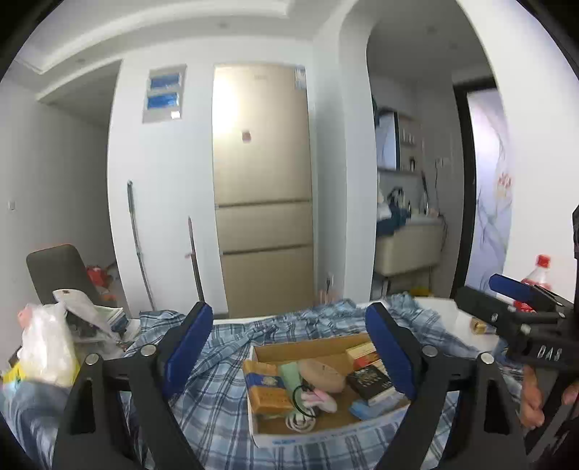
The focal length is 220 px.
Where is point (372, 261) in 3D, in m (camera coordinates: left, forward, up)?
(-0.589, 1.497, -0.125)

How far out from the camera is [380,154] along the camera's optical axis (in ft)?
6.60

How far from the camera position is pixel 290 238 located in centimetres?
121.5

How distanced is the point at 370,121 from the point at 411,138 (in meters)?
0.94

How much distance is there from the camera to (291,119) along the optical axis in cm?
106.6

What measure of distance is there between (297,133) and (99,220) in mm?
3138

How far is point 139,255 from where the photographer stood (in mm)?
1443

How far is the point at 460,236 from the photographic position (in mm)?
1622

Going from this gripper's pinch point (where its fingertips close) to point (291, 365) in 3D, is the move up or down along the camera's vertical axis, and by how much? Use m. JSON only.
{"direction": "down", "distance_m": 0.157}

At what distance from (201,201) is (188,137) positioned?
19.62 inches

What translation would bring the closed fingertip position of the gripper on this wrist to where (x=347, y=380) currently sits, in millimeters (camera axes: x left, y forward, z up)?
(-86, 146, -168)

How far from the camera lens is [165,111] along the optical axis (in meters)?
1.27

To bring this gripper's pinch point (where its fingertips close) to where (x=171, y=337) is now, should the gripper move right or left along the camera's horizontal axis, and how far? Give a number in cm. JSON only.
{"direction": "left", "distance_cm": 5.1}

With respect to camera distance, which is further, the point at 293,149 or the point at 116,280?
the point at 116,280

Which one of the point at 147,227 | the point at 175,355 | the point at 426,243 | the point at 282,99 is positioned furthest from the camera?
the point at 426,243

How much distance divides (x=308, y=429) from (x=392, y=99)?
246.9 cm

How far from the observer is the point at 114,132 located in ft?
3.85

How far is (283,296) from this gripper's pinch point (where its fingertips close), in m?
1.18

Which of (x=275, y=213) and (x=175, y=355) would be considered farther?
(x=275, y=213)

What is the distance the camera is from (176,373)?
0.07 metres

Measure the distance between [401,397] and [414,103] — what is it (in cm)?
261.3

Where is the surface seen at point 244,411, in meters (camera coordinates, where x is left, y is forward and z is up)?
(0.065, 0.245, -0.238)

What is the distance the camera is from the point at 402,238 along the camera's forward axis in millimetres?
1485

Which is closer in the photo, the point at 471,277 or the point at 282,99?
the point at 282,99

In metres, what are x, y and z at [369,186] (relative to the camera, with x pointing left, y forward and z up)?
(-0.524, 1.360, 0.375)

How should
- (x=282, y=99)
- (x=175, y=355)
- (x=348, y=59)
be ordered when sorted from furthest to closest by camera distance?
1. (x=348, y=59)
2. (x=282, y=99)
3. (x=175, y=355)

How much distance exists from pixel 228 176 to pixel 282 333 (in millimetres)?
865
